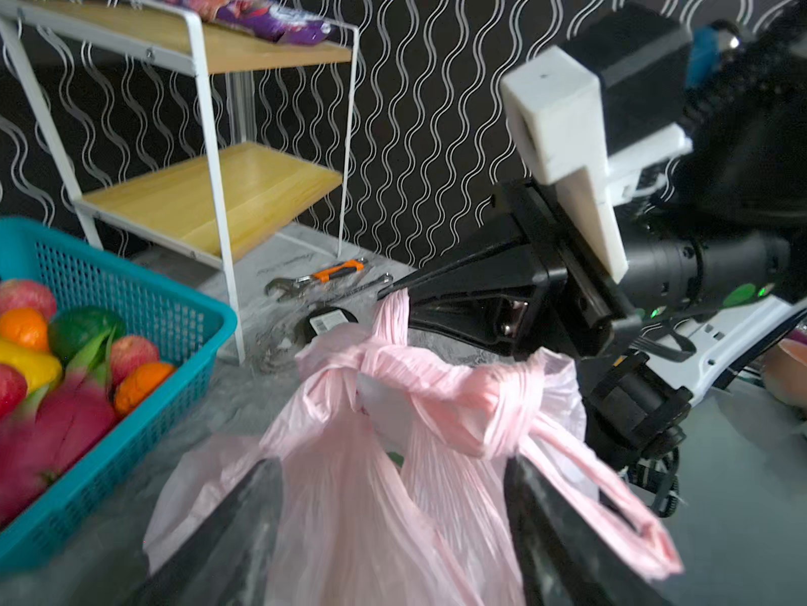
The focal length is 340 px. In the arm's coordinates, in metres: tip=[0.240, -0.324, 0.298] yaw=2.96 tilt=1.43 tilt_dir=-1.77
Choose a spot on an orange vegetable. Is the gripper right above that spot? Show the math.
Orange vegetable: at (139, 384)
Where the gripper would land: below the picture
Gap right in the picture ~ -0.218 m
Gap up in the picture ~ 0.176 m
Picture right, in the arm's axes = (cos(yaw), sin(yaw)) = (cos(2.96), sin(2.96)) = (-0.984, 0.181)
Picture up, in the arm's axes = (-sin(yaw), cos(yaw)) = (-0.181, -0.984)
Move = gap right * picture right + gap up * picture up = -0.218 * (-0.984, 0.181) + 0.176 * (-0.181, -0.984) = (0.183, -0.213) m
Target = tip + move = (0.240, -0.324) + (0.183, -0.213) = (0.423, -0.537) m
Distance to move = sqrt(0.183**2 + (-0.213)**2) = 0.281 m
Lined up (within 0.02 m)? 0.281 >= 0.02, so no
